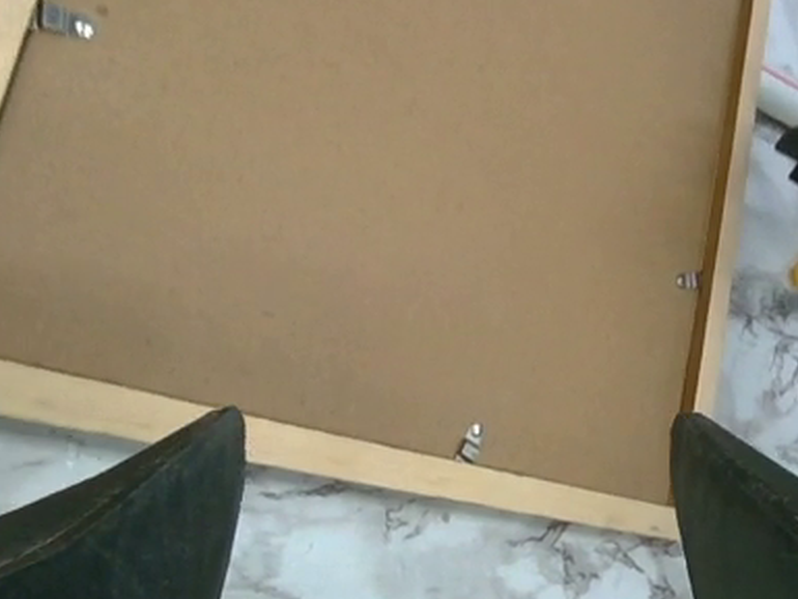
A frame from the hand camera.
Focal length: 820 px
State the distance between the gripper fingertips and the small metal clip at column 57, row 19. The gap from the gripper tips to the small metal clip at column 57, row 19 is around 18.4 centimetres.
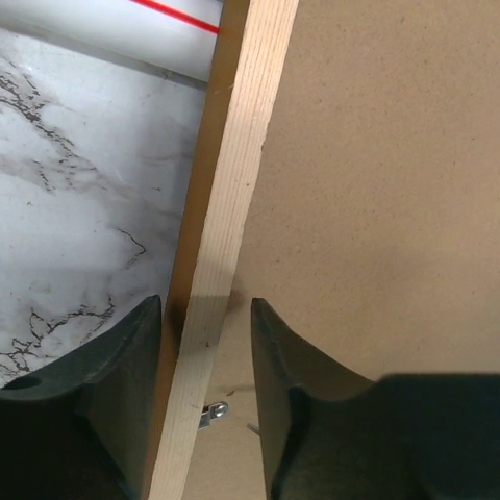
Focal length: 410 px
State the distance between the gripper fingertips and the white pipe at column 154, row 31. The gap from the gripper tips to the white pipe at column 154, row 31 is around 9.2 centimetres.
